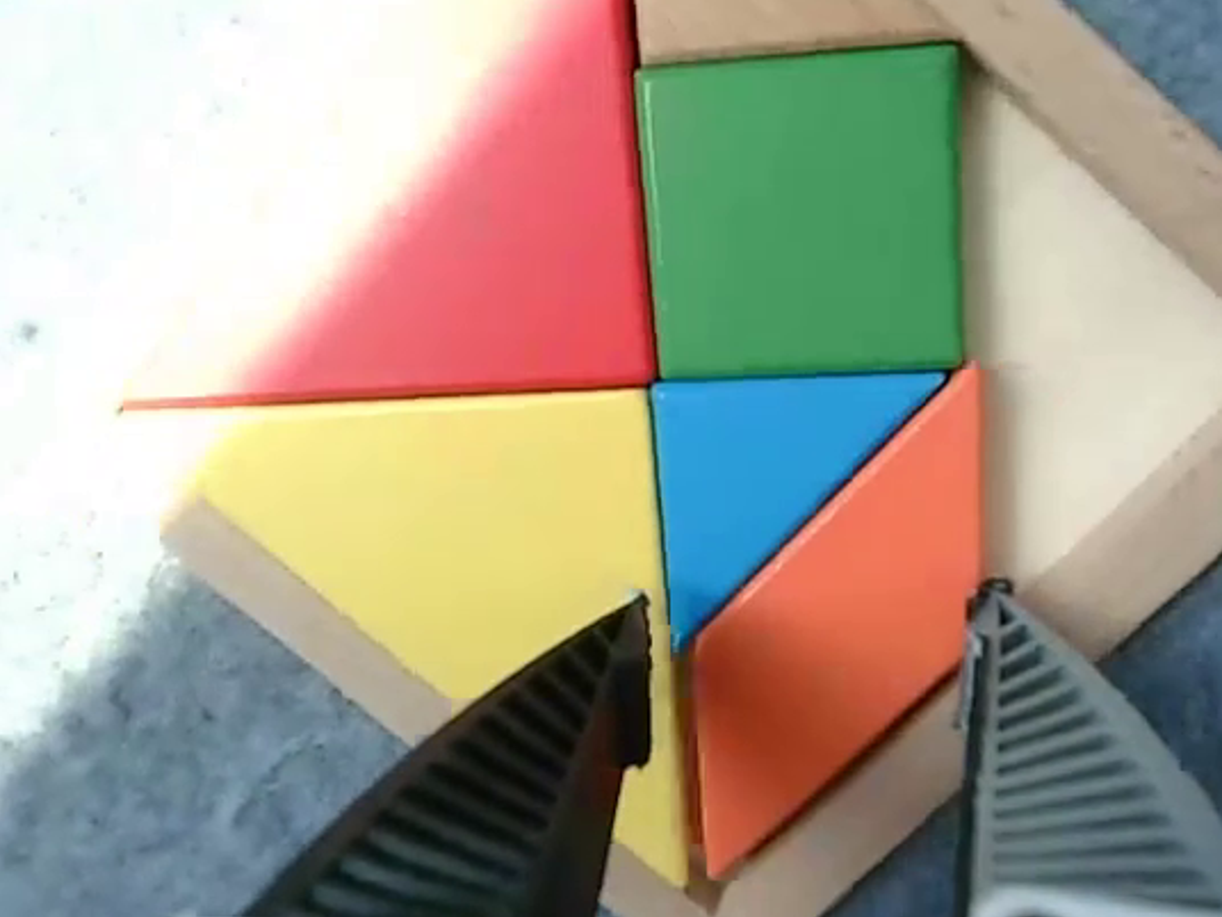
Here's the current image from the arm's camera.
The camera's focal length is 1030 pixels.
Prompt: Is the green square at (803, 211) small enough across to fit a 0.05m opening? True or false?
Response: True.

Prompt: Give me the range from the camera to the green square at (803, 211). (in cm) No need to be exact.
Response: 12cm.

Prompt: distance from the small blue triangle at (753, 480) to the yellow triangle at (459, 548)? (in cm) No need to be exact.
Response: 4cm.

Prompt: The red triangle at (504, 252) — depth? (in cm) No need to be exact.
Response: 12cm.

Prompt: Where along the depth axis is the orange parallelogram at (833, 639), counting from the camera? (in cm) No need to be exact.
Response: 13cm.

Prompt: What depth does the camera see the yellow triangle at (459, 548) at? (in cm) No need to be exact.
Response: 13cm.

